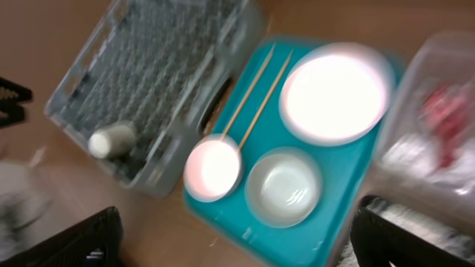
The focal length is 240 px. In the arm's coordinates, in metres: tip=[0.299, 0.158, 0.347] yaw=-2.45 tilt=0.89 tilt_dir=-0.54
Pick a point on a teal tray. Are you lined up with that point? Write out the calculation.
Teal tray: pixel (295, 245)
Spot straight below the gripper: (316, 229)
Offset right in the image ~ -0.037 m
Offset up in the image ~ -0.025 m
Image right, in the arm's axes = (cos(yaw), sin(yaw)) = (cos(-2.45), sin(-2.45)) = (-0.770, -0.638)
Image up, in the arm's axes = (-sin(yaw), cos(yaw)) = (0.638, -0.770)
Move = offset right * image right + offset up * image up = -0.037 * (-0.770, -0.638) + (-0.025) * (0.638, -0.770) = (0.013, 0.043) m
New position = tip + move = (0.299, 0.158) + (0.013, 0.043) = (0.312, 0.201) m
Length of the move = sqrt(0.013**2 + 0.043**2) = 0.045 m
Lined up (within 0.02 m)? 0.045 >= 0.02, so no
